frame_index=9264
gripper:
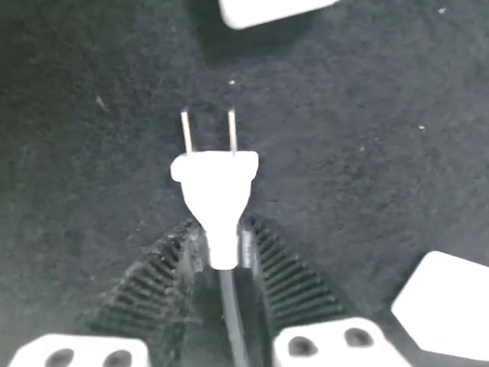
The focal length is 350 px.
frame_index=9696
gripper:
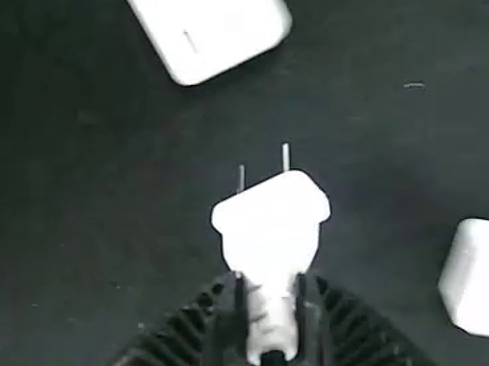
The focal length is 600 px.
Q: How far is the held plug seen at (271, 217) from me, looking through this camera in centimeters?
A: 13.1cm or so.
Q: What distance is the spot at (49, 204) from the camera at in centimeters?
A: About 20.2cm.
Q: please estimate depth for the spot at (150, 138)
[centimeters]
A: Somewhere near 18.6cm.
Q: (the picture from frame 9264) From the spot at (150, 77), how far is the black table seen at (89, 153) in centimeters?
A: It's about 3.0cm.
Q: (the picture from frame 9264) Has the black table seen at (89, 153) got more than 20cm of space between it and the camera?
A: nope
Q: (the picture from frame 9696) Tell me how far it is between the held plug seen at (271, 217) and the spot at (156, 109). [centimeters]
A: About 6.6cm apart.
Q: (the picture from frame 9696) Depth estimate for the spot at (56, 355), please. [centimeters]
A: The depth is 23.2cm.
